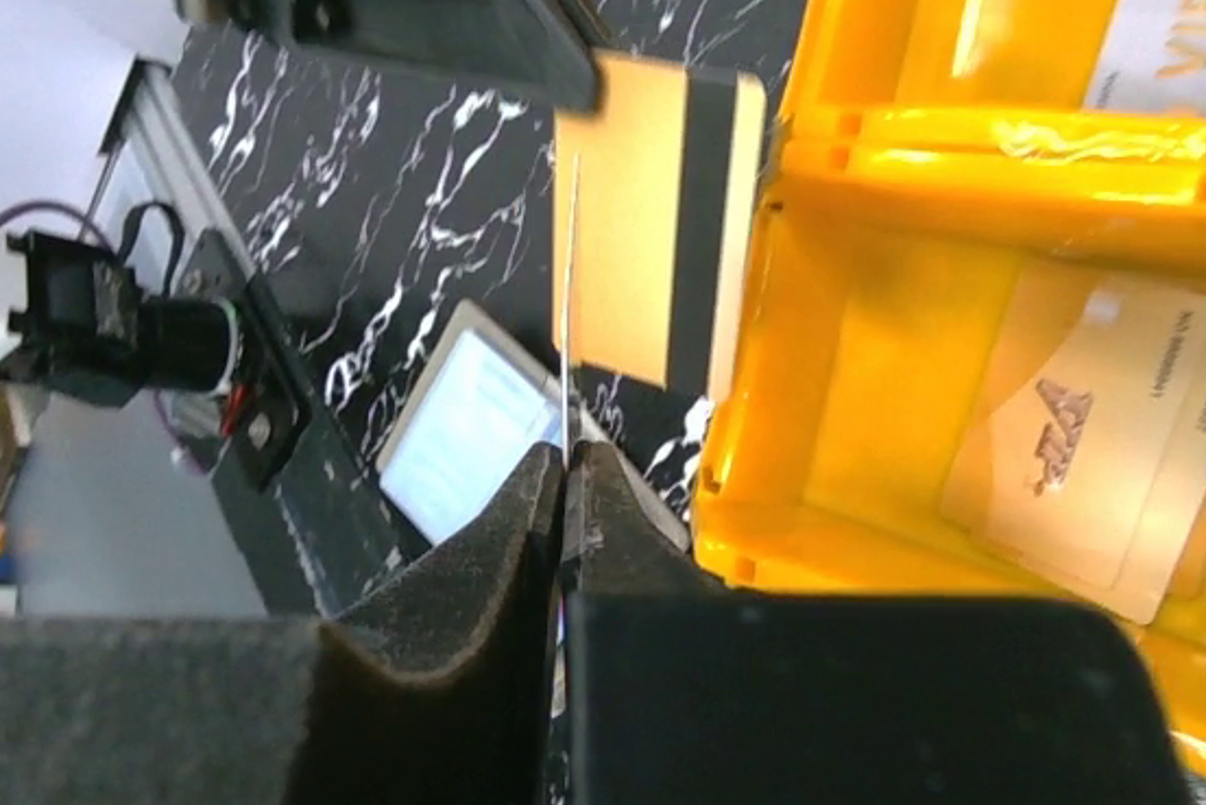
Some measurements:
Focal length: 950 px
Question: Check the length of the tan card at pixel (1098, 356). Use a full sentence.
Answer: The longest side of the tan card at pixel (1098, 356) is approximately 0.087 meters.

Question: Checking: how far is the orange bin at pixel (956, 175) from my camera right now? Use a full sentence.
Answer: The orange bin at pixel (956, 175) sits 0.228 meters from the camera.

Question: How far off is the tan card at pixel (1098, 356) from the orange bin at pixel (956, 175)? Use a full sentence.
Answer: The actual distance between the orange bin at pixel (956, 175) and the tan card at pixel (1098, 356) is close to 0.083 meters.

